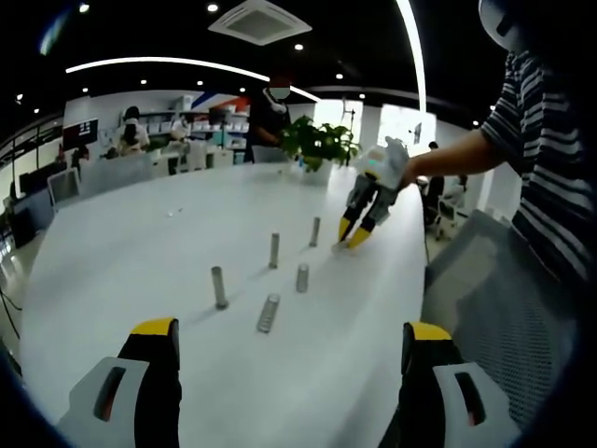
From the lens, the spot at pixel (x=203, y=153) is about 2.5 m away.
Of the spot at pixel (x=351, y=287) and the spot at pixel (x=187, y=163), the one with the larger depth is the spot at pixel (x=187, y=163).
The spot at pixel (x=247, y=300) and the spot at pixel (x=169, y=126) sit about 5.1 m from each other.
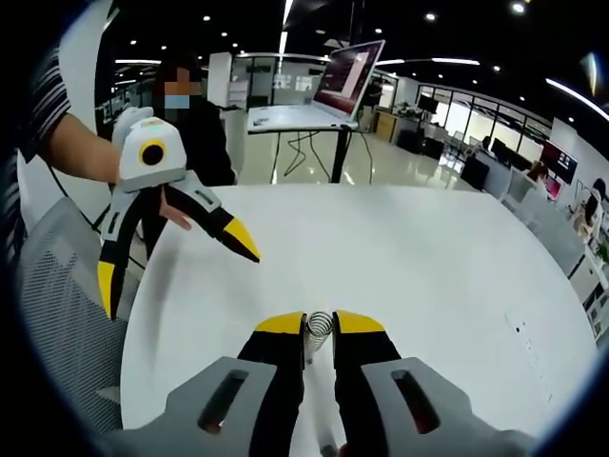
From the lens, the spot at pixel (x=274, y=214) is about 0.4 m away.
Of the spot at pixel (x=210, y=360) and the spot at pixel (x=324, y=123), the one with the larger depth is the spot at pixel (x=324, y=123).
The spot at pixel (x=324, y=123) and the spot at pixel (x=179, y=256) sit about 0.4 m from each other.
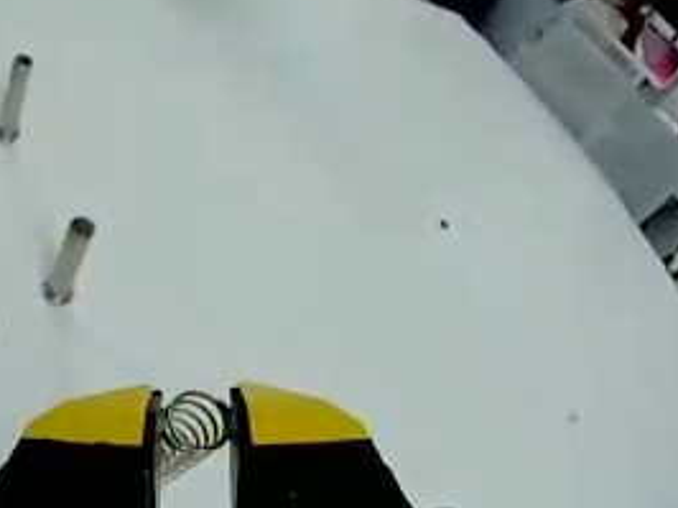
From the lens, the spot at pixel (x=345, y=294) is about 0.4 m away.
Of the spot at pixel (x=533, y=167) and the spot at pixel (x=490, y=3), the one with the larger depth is the spot at pixel (x=490, y=3).
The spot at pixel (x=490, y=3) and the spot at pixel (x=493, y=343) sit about 4.7 m from each other.
